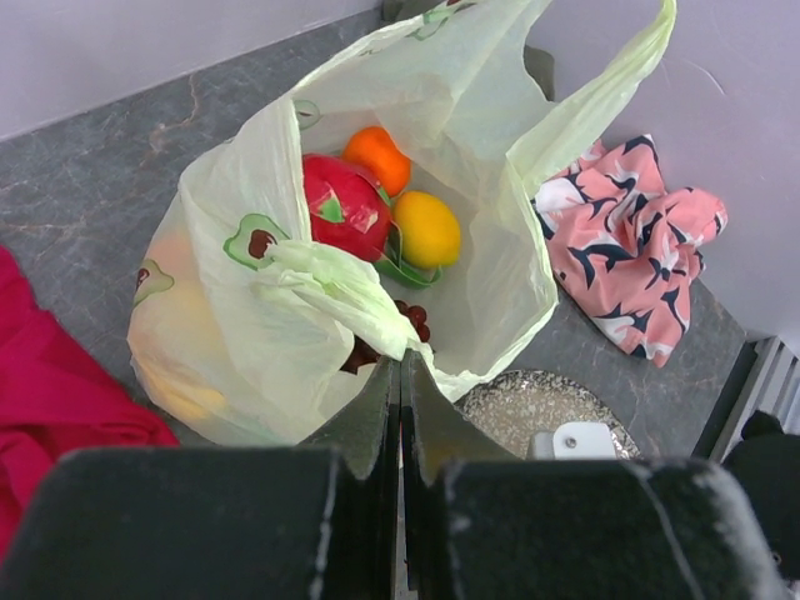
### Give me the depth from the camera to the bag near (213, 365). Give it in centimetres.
33.6 cm

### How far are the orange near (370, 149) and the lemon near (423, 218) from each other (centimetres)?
8.4 cm

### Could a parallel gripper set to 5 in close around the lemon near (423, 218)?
yes

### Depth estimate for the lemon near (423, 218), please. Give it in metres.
0.494 m

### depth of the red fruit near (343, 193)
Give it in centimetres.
42.0 cm

